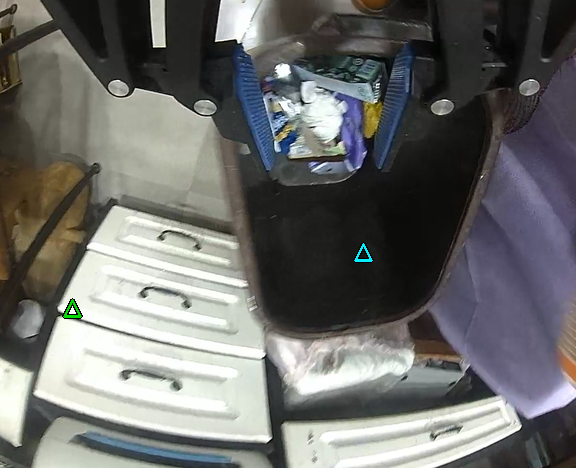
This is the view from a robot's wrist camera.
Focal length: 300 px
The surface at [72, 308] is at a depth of 46.0 cm.
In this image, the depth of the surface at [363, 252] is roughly 41.1 cm.
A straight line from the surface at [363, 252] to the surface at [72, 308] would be 54.1 cm long.
